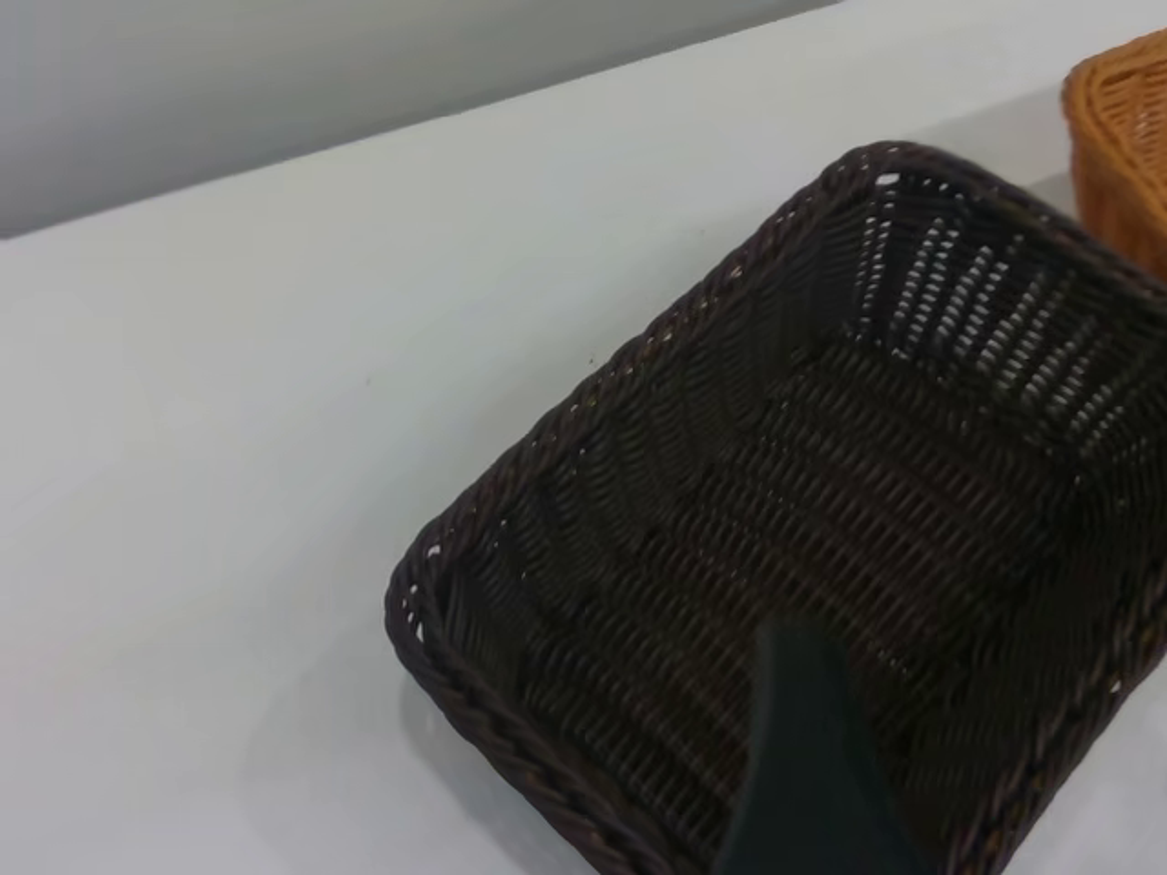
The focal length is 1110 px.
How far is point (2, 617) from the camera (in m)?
0.47
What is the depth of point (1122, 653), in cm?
36.3
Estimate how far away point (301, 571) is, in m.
0.48
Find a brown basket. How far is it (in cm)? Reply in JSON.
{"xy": [888, 436], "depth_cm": 49.8}
